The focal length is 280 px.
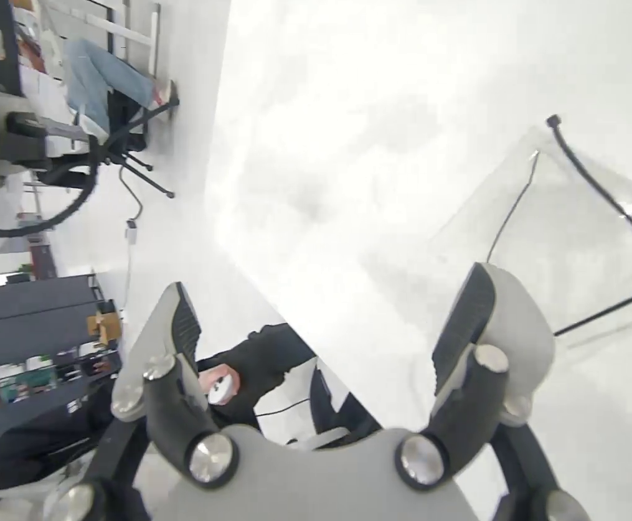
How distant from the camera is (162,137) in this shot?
232.1 centimetres

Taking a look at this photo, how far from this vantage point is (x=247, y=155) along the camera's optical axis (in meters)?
0.367

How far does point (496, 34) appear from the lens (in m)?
0.170

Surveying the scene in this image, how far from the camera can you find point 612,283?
145 mm

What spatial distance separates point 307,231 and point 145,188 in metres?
3.006

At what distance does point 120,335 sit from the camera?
176.82 inches

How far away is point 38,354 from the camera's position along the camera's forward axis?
12.461 feet

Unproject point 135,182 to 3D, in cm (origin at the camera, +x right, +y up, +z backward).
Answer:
(-185.5, 80.0, -288.9)

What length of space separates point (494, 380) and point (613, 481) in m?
0.177

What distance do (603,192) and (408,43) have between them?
0.164 metres

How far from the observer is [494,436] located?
75 millimetres

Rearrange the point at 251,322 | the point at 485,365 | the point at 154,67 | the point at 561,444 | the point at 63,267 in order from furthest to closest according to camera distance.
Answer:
the point at 63,267 → the point at 154,67 → the point at 251,322 → the point at 561,444 → the point at 485,365

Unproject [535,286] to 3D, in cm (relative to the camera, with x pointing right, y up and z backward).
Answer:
(13.6, -1.6, -16.8)

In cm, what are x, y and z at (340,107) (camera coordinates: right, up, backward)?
(2.3, 14.2, -25.7)

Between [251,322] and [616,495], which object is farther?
[251,322]

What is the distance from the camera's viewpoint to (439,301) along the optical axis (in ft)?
0.686

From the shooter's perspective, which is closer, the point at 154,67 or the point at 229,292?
the point at 229,292

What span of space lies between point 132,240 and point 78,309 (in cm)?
199.6

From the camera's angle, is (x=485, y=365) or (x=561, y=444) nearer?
(x=485, y=365)

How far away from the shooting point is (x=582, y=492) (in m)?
0.162

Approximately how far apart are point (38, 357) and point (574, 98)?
18.052ft

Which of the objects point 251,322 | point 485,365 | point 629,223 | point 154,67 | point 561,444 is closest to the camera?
point 485,365

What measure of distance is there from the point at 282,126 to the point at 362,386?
11.43 inches
